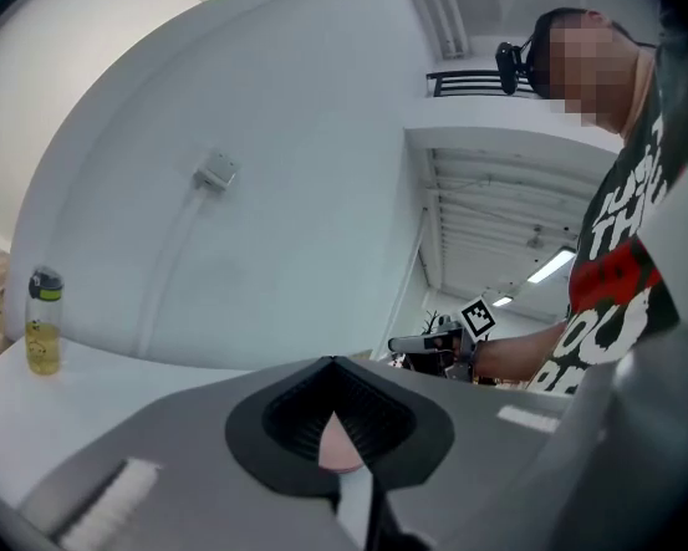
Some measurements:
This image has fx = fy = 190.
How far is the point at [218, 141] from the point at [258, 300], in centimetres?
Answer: Approx. 49.3 cm.
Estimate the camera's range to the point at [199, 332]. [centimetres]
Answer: Approx. 44.8 cm.
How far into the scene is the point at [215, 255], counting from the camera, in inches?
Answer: Approx. 17.6 in.
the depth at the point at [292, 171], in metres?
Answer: Approx. 0.575 m.
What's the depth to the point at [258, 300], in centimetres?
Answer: Approx. 59.8 cm.
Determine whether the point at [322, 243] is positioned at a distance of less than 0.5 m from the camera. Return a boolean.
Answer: False
